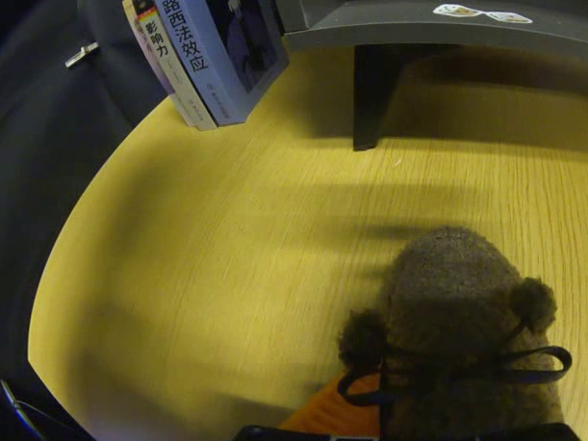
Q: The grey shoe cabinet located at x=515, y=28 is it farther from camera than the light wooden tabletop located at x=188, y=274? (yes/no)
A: No
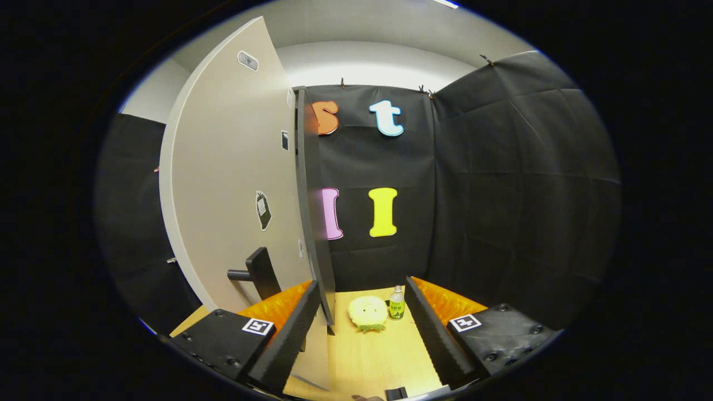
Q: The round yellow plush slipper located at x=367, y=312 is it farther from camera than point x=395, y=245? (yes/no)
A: No
